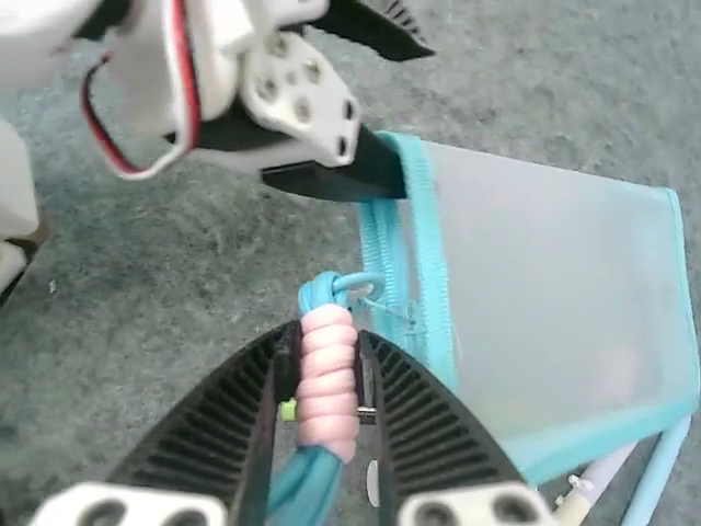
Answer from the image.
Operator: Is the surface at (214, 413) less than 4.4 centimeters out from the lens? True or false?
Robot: False
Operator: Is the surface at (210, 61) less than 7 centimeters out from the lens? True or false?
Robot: False
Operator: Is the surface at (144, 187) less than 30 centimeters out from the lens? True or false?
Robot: True
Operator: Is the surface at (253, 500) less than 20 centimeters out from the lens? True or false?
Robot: True
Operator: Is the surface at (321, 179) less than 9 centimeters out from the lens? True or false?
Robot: False
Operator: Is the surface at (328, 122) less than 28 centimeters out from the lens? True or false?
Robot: True
